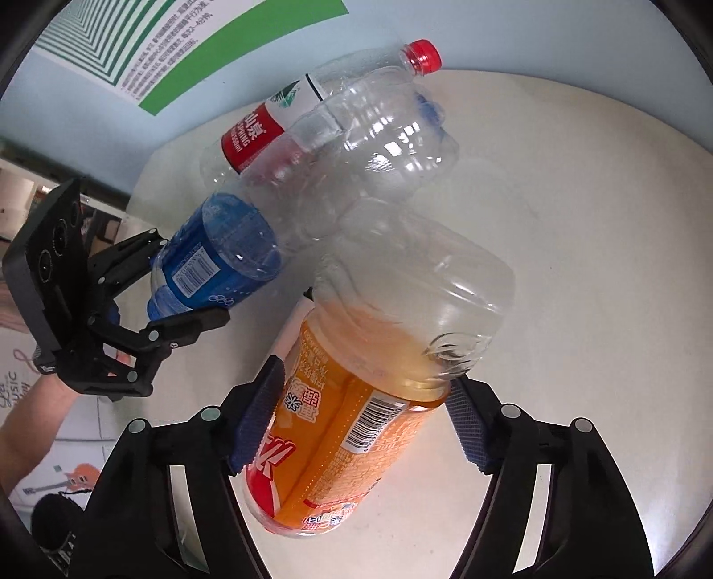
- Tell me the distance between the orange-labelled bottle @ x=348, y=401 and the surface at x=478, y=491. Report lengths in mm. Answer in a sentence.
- The distance is about 107 millimeters.
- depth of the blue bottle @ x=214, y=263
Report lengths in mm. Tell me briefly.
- Looks like 125 millimeters.
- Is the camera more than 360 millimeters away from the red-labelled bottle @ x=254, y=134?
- No.
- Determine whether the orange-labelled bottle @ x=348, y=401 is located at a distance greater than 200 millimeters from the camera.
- No.
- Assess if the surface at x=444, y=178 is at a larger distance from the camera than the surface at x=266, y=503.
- Yes.
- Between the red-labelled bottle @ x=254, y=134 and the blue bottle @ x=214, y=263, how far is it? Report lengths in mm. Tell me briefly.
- Best guess: 114 millimeters.
